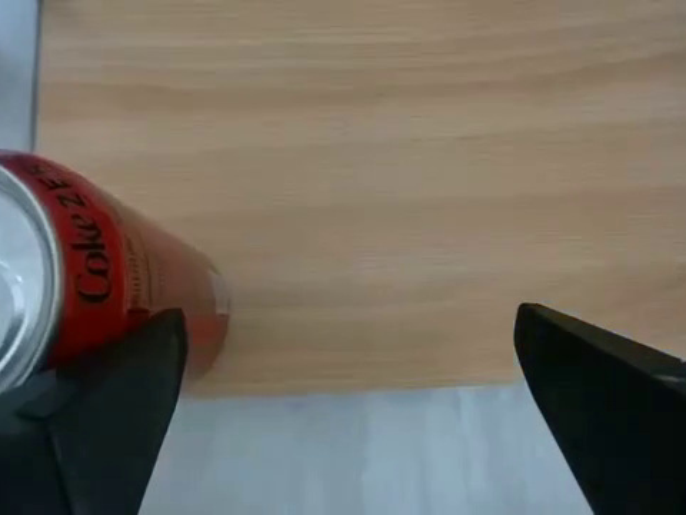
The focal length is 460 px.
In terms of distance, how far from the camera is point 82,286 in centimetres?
8.3

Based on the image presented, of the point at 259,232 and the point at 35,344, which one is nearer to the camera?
the point at 35,344

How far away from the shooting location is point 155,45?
0.214 meters

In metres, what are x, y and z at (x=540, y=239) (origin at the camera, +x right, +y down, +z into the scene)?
(0.085, -0.008, 0.208)

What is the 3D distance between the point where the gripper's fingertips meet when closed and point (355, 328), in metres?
0.089

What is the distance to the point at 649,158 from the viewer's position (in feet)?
0.707

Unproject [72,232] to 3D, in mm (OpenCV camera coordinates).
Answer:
(-51, -5, 84)

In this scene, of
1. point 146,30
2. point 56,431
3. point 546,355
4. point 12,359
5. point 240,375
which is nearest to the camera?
point 56,431

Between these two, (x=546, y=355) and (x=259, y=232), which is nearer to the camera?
(x=546, y=355)

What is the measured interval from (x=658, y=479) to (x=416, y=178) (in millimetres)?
154

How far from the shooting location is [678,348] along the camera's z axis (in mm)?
202

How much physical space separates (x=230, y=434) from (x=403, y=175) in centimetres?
15.4

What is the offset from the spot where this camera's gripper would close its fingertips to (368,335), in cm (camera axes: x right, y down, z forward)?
(0.9, 1.4, 8.8)

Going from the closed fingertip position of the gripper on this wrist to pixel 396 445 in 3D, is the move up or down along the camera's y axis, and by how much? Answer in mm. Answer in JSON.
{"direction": "down", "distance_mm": 76}

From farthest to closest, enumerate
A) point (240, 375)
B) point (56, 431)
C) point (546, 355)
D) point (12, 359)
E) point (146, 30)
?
point (146, 30) > point (240, 375) > point (546, 355) > point (12, 359) > point (56, 431)

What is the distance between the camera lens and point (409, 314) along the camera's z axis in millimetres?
200

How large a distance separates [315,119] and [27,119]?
0.571ft

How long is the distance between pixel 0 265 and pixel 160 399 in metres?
0.039

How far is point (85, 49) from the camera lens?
0.693 ft

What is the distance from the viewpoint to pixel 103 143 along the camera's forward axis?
20.6 centimetres

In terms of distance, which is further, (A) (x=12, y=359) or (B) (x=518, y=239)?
(B) (x=518, y=239)

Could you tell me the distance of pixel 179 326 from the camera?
0.098 meters

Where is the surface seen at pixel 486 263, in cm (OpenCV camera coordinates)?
(6.1, 0.3, 20.5)

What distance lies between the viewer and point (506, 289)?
20.3 cm

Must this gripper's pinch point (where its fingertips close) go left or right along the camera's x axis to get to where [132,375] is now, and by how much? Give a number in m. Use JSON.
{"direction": "left", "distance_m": 0.037}

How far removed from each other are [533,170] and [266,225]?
0.121 metres

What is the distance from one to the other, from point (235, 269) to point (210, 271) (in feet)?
0.061
